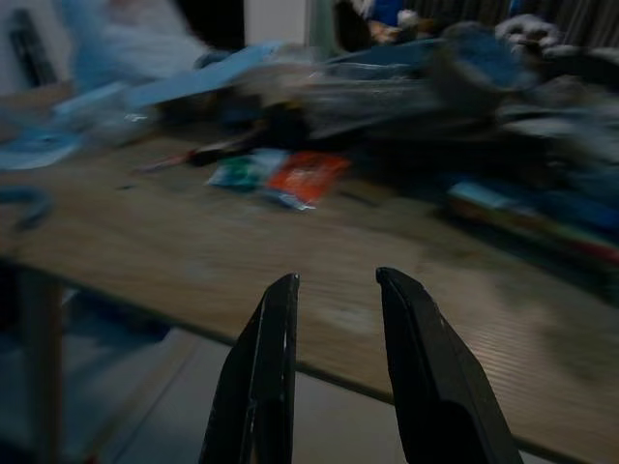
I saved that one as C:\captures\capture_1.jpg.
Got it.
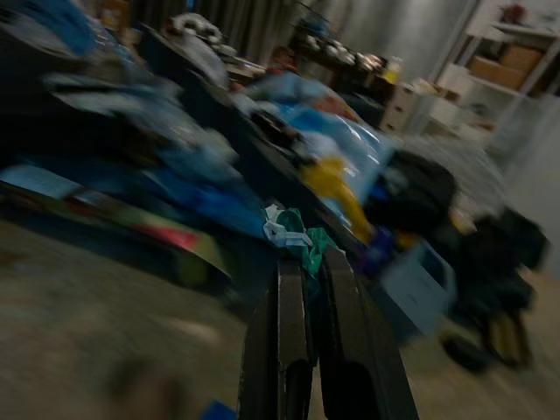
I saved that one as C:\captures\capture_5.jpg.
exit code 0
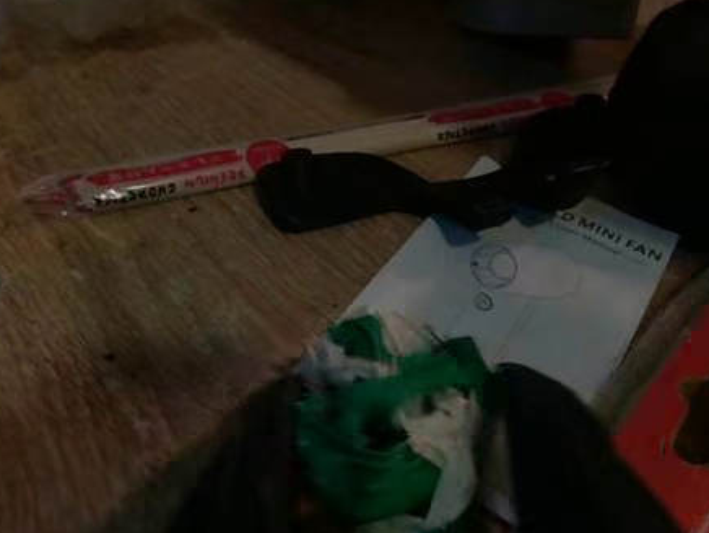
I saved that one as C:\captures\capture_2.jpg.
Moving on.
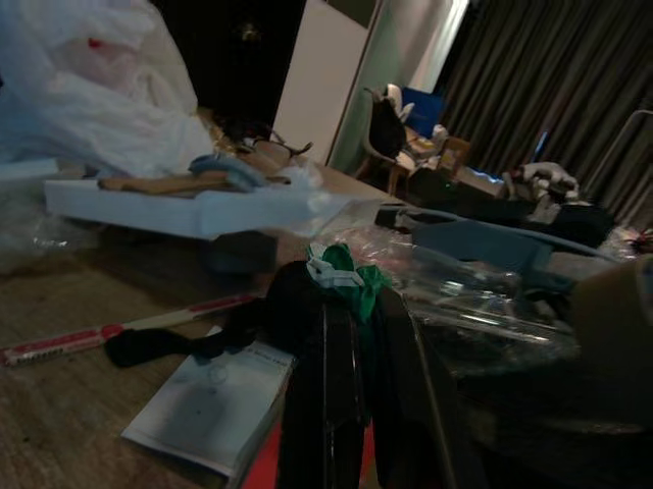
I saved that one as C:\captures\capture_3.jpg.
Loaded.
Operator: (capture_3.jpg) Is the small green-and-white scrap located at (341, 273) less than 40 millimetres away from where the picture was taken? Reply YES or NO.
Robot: NO
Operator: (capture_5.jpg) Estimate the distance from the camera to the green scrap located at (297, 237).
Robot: 103 millimetres
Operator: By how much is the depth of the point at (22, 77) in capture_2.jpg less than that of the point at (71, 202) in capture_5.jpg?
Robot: 47 millimetres
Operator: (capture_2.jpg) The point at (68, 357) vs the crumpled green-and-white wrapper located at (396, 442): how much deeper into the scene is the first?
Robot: 30 millimetres
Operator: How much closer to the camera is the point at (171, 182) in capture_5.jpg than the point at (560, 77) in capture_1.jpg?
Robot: 79 millimetres
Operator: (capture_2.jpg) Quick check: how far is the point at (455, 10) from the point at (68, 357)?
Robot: 158 millimetres
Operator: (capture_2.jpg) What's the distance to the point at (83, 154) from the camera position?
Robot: 162 millimetres
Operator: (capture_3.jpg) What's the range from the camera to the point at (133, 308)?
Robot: 243 millimetres
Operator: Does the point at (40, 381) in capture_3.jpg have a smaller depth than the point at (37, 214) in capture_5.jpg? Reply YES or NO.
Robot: YES
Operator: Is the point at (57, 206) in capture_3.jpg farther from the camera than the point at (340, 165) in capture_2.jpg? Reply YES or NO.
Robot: YES
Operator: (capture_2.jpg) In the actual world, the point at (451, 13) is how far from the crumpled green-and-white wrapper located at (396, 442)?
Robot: 168 millimetres
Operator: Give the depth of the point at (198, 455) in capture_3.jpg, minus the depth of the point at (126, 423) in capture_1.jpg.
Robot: -723 millimetres
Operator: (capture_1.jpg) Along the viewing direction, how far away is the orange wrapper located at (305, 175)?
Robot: 369 millimetres
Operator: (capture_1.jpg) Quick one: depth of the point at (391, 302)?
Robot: 95 millimetres
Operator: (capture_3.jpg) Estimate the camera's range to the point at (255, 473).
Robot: 172 millimetres
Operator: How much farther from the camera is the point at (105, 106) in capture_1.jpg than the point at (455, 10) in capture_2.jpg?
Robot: 227 millimetres
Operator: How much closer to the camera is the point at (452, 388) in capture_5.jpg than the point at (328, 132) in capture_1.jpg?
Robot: 143 millimetres
